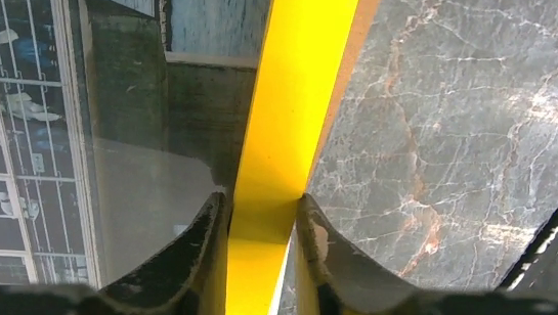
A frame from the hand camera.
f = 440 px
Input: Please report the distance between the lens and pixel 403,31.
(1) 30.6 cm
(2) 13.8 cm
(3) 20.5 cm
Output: 2
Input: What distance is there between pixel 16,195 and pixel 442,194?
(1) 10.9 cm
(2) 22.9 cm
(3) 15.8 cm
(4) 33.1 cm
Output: 3
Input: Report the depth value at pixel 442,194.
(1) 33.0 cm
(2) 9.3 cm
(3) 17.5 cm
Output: 3
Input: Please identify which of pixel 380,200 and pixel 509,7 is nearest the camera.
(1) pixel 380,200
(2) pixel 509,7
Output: 2
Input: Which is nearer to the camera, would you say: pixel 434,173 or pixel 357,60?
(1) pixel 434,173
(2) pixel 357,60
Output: 2
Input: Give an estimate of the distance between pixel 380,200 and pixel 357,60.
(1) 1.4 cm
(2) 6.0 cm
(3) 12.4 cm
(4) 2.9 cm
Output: 2
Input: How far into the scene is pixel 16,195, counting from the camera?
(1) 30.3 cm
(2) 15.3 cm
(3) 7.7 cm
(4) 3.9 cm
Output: 2
